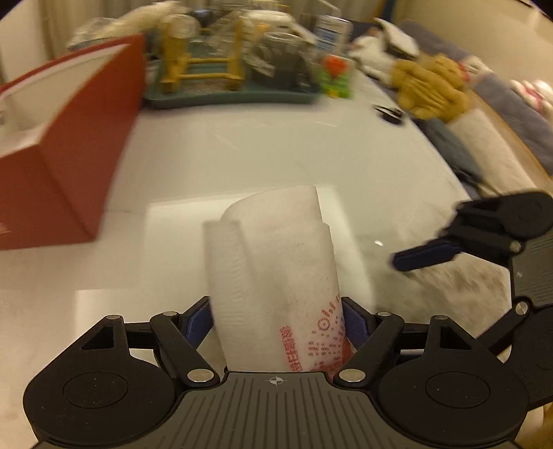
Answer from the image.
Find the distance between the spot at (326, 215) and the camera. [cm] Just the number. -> 24.9
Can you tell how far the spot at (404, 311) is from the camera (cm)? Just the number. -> 20.4
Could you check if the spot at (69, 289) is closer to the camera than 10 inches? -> yes
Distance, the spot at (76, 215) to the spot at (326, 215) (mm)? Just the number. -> 226
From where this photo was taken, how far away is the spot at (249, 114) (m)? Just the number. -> 0.329
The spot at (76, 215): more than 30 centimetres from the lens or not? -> no
